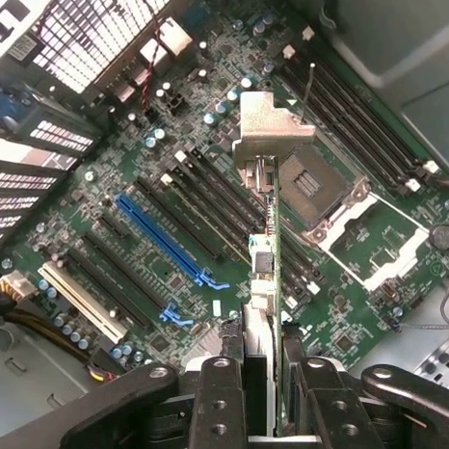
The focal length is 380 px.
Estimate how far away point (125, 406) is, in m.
0.090
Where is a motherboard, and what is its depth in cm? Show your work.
Pixel: (135, 253)
Endpoints: (113, 358), (367, 89)
Apparent size = sqrt((367 - 113)^2 + (358 - 89)^2) = 370 px
Real size ≈ 30.6 cm
Depth = focal length * real size / apparent size = 380 * 30.6 / 370 = 31.4 cm
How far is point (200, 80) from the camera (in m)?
0.302
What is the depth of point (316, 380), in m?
0.102
